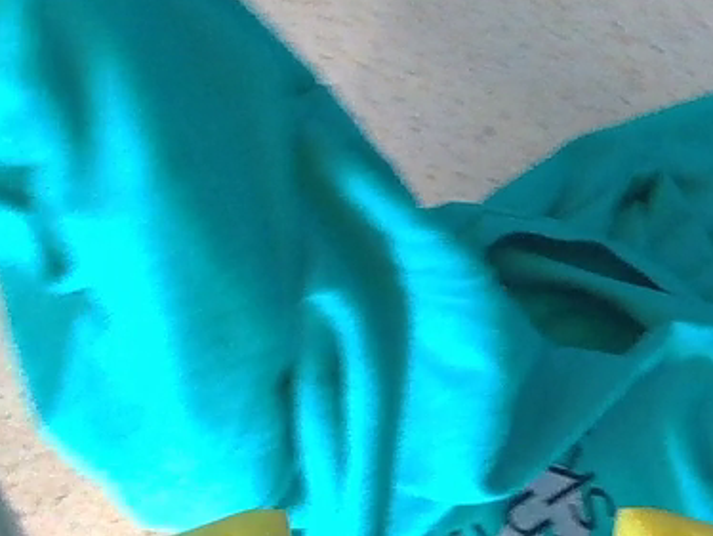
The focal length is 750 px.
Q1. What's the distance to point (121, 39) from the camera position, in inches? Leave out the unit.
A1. 3.6

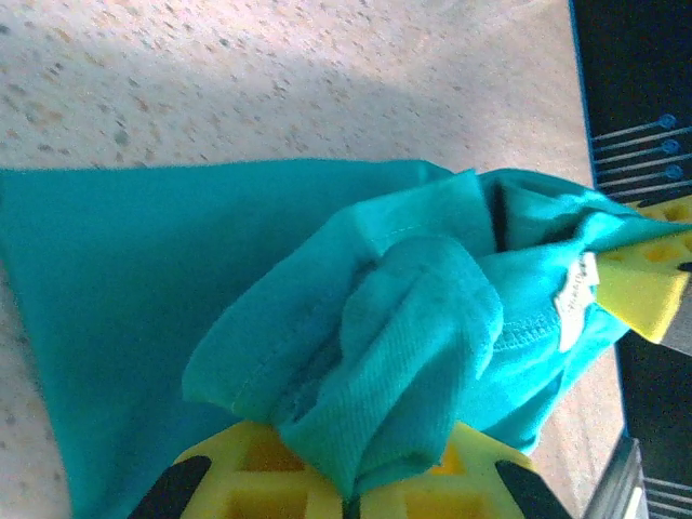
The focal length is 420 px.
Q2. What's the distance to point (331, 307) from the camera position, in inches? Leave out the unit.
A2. 3.3

